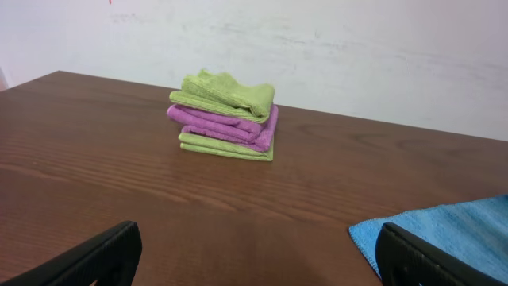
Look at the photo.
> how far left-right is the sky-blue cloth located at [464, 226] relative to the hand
right by 0.284 metres
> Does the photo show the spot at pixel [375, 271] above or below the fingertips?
below
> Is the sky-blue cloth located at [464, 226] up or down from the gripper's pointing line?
down
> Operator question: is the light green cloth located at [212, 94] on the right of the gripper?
no
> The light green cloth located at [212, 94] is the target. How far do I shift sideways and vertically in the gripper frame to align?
left by 0.066 metres and down by 0.032 metres
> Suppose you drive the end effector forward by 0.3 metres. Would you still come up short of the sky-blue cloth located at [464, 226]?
no
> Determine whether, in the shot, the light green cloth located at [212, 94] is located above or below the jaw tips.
above
